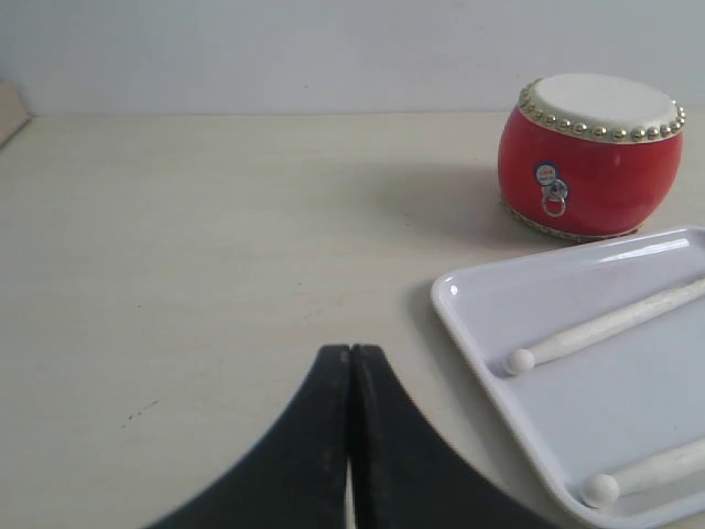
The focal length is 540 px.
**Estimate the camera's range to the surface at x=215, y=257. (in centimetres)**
45.5 cm

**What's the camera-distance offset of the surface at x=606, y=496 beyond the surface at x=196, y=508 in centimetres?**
21.6 cm

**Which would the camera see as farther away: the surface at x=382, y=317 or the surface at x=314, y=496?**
the surface at x=382, y=317

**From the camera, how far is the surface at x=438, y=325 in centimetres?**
38.9 cm

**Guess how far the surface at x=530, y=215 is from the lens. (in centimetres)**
47.6 cm

